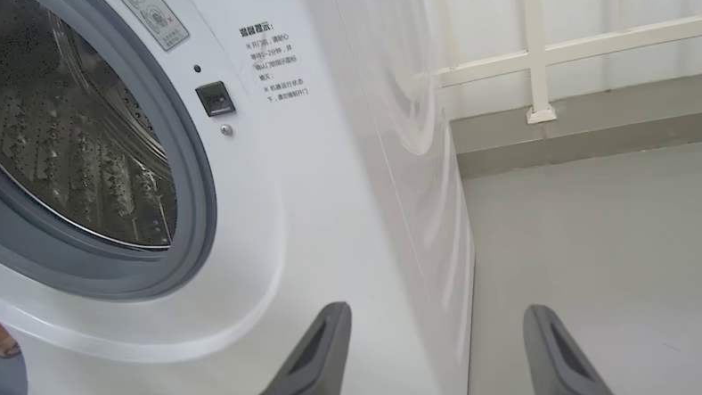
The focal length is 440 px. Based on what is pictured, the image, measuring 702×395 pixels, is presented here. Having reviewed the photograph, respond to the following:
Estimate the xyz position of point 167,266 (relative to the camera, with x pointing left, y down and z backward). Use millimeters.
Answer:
(171, 66, -444)

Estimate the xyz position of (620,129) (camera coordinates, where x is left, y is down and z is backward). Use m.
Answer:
(-0.614, -0.160, -0.942)

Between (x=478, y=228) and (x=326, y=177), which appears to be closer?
(x=326, y=177)

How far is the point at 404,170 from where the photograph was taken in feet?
1.338

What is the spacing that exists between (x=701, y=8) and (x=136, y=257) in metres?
1.207

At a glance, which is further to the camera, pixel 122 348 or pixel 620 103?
pixel 620 103

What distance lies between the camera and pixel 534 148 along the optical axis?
102.0cm

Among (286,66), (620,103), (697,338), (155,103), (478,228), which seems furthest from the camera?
(620,103)

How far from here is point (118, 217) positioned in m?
0.553

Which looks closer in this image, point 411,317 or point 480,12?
point 411,317

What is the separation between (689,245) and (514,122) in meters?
0.564

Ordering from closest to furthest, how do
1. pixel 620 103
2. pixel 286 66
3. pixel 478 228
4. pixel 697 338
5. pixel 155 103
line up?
pixel 286 66
pixel 155 103
pixel 697 338
pixel 478 228
pixel 620 103

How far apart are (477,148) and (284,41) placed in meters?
0.856

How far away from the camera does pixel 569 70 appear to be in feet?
3.739

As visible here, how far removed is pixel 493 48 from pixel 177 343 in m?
0.960

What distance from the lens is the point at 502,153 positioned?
1046mm

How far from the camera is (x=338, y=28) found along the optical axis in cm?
31.3

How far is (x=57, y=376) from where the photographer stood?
1.886ft

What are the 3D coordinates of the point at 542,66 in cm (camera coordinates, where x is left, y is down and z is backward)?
(-45.7, -31.4, -102.5)

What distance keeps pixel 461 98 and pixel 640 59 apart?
0.478 meters

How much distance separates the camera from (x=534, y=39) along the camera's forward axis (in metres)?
1.004

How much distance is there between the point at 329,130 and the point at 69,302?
38.8 cm

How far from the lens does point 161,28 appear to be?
323 mm
